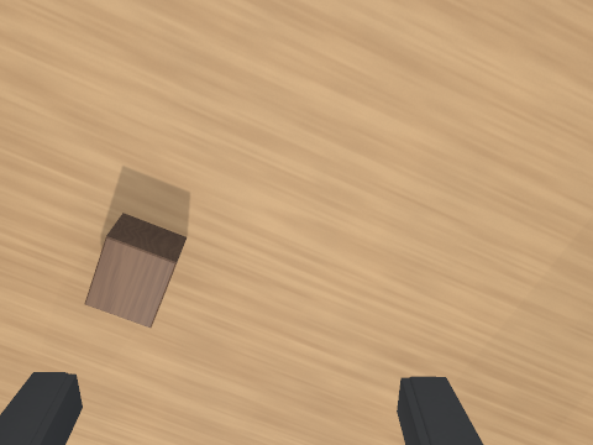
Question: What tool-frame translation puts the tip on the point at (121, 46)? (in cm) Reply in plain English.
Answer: To get to the point at (121, 46): 6.3 cm to the left, 5.9 cm up and 15.4 cm forward.

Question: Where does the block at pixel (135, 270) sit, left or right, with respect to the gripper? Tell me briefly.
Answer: Left, that's it.

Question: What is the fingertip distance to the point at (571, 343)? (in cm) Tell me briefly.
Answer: 24.6 cm, roughly.

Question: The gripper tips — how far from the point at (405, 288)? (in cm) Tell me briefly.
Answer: 18.1 cm in a straight line.

